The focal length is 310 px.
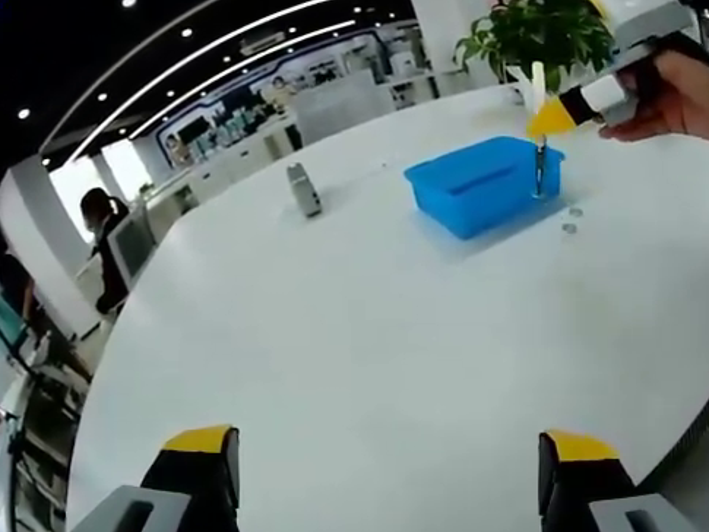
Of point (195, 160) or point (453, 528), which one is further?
point (195, 160)

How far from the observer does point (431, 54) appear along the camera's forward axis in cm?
297.8

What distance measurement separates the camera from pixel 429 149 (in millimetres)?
568

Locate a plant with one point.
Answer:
(534, 35)

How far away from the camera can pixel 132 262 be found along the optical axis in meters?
1.425

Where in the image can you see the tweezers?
(538, 170)

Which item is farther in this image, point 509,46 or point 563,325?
point 509,46

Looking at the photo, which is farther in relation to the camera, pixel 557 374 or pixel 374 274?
pixel 374 274

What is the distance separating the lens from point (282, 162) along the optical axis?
95.7 cm

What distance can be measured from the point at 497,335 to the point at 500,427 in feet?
0.241

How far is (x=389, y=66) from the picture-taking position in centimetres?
315.8

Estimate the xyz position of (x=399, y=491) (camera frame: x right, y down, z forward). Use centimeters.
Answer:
(2.3, 13.6, 14.8)

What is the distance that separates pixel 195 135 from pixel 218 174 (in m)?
3.151

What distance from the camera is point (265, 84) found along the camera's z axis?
4.643 meters

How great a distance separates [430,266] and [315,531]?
25.2 centimetres

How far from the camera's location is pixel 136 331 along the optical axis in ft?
1.520

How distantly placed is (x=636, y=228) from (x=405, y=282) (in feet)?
0.849

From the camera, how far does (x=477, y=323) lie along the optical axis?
224 millimetres

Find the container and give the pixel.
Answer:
[469, 190]

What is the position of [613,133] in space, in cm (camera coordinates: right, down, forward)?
(20.6, -11.5, 16.9)

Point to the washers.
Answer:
[573, 214]
